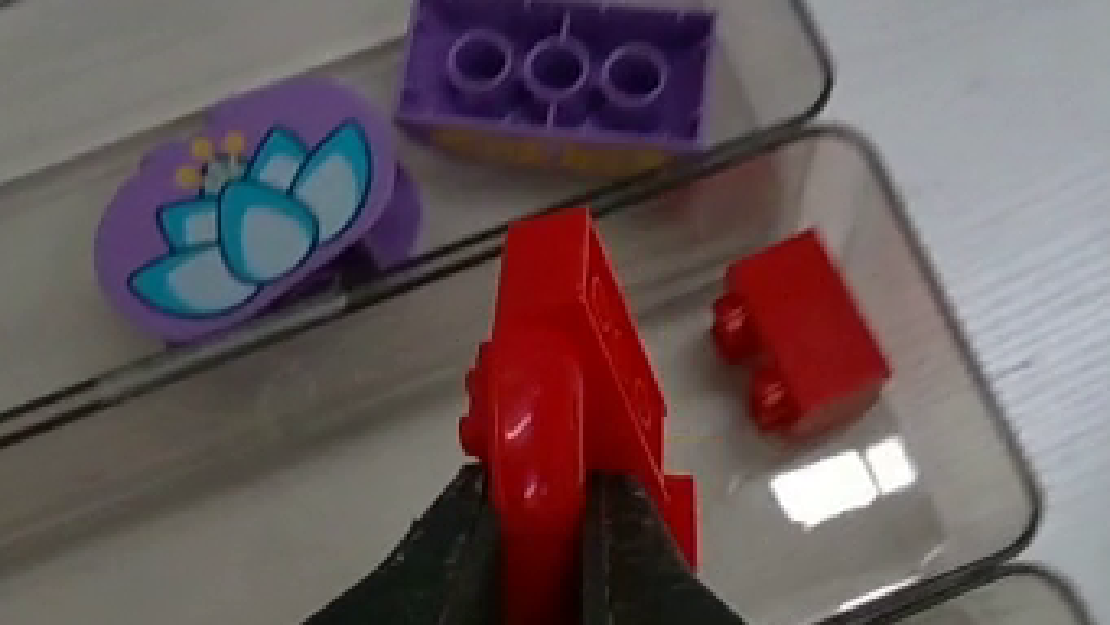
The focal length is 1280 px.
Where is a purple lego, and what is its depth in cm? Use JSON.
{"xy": [525, 79], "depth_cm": 26.5}
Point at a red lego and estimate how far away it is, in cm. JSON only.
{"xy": [792, 320], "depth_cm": 23.3}
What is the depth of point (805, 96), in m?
0.233
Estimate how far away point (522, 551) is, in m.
0.125
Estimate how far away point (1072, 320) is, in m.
0.266
